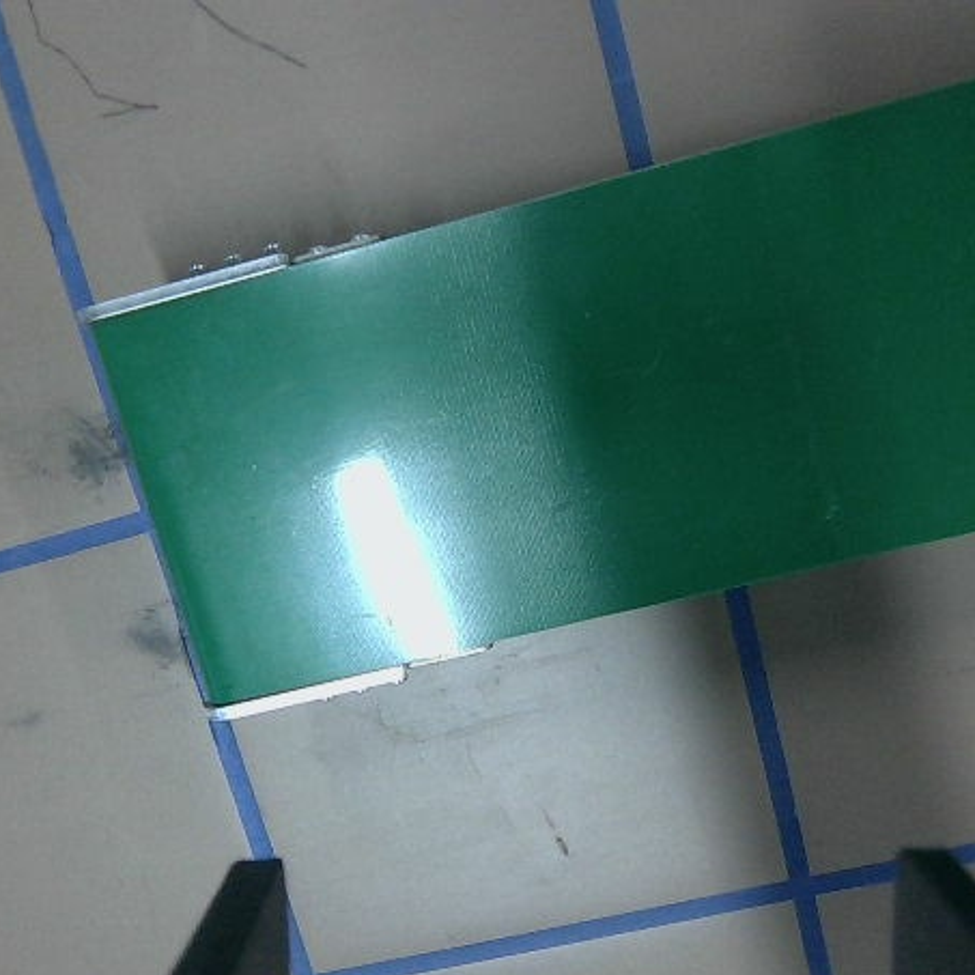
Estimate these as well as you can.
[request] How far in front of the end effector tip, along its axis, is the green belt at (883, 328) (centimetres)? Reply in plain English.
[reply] Still 19.7 centimeters.
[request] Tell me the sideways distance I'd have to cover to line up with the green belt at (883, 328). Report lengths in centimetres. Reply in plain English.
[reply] My estimate is 11.9 centimeters to the right.
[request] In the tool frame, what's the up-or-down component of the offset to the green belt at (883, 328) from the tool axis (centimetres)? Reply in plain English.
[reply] The green belt at (883, 328) is 10.4 centimeters up.
